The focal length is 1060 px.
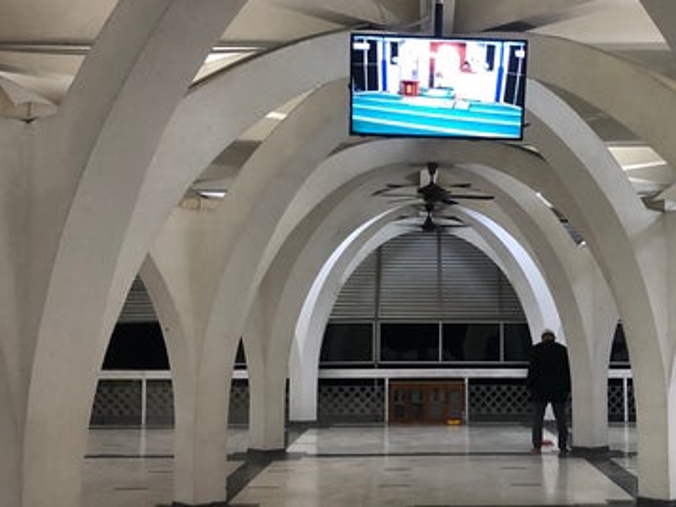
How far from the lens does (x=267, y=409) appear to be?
1433 cm

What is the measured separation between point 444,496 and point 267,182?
3.36 metres

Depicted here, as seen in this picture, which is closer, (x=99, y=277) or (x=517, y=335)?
(x=99, y=277)

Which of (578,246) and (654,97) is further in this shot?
(578,246)

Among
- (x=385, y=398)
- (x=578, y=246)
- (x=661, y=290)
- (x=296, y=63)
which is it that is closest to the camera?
(x=296, y=63)

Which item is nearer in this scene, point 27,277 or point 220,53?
point 27,277

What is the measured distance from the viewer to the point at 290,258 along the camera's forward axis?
1394 cm

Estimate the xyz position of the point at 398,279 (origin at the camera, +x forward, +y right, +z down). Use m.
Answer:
(21.52, 1.23, 0.52)

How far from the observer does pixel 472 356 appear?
20.9 metres

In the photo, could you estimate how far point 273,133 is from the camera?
947 centimetres

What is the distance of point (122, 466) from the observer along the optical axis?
42.2 ft

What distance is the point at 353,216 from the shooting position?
16033mm

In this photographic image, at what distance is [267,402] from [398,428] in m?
4.14

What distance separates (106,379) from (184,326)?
1108cm

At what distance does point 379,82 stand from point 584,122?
148 inches

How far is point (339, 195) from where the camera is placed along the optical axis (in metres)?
13.6

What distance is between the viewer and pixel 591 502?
9631mm

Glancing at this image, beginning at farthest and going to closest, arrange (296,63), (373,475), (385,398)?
(385,398)
(373,475)
(296,63)

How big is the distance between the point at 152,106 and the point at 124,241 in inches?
32.7

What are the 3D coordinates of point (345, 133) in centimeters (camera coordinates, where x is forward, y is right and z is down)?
(987, 7, -111)

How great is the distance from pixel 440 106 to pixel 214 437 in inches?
184

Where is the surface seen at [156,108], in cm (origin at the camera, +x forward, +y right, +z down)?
(558, -92, -74)

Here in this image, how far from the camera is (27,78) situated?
357 inches
